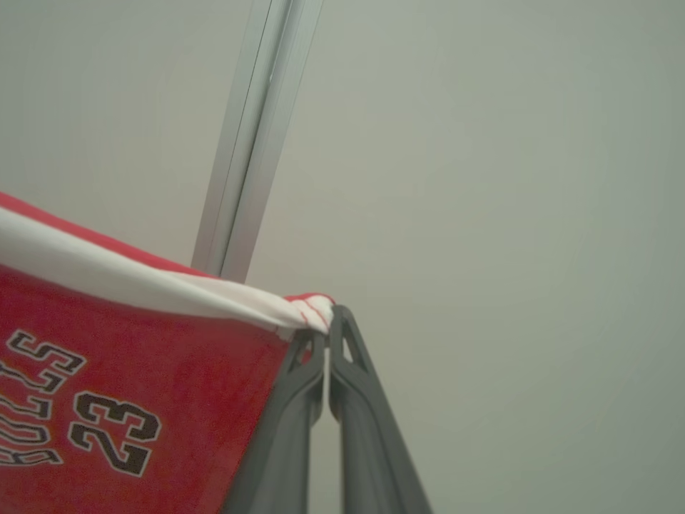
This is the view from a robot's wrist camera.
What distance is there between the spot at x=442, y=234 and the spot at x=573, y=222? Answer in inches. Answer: about 5.5 inches
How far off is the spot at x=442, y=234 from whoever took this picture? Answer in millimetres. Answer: about 399 millimetres
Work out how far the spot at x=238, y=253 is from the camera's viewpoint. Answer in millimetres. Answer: about 409 millimetres
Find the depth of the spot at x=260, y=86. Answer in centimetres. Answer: about 38.4 centimetres
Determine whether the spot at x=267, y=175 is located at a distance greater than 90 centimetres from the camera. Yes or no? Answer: no
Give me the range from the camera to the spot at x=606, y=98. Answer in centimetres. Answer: about 37.5 centimetres
